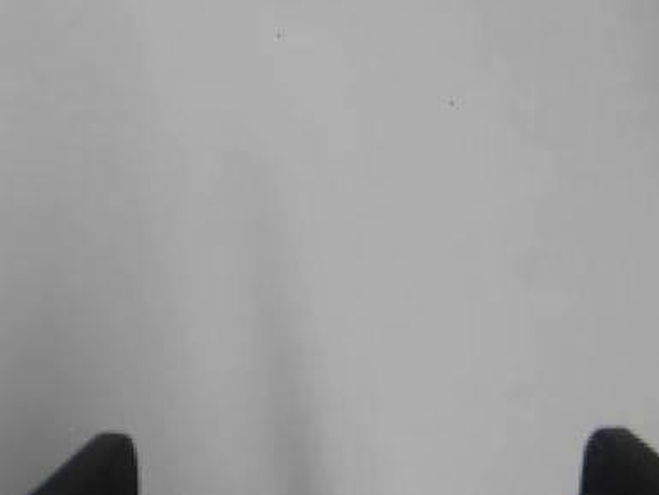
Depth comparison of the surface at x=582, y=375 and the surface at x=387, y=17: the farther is the surface at x=387, y=17.
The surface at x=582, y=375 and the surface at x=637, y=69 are 14.2 cm apart.
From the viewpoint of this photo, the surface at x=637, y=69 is 37.1 cm away.
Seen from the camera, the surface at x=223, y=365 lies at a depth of 32.8 cm.
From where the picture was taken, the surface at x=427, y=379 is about 32.4 cm away.
